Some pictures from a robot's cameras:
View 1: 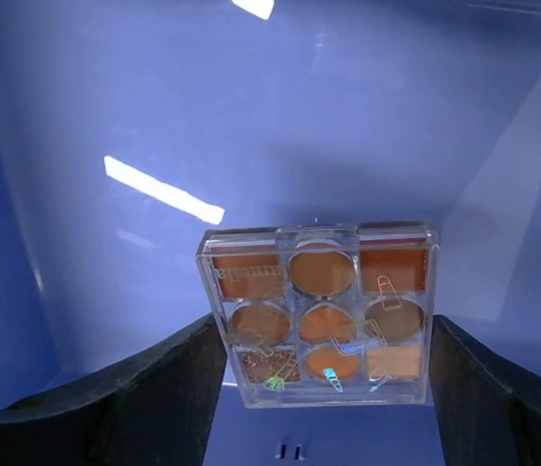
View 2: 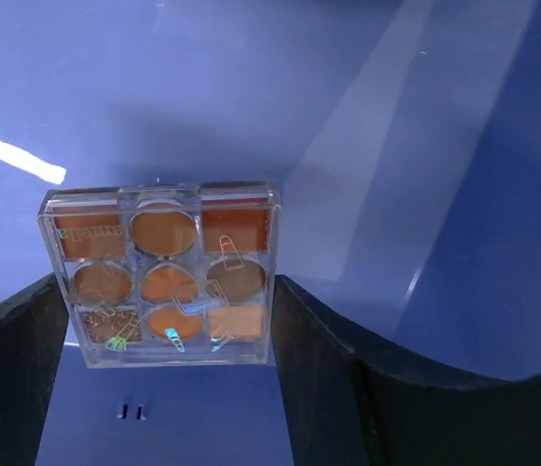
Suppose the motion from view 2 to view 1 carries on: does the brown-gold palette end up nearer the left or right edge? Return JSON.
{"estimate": "right"}
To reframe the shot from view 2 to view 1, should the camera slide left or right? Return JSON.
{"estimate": "left"}
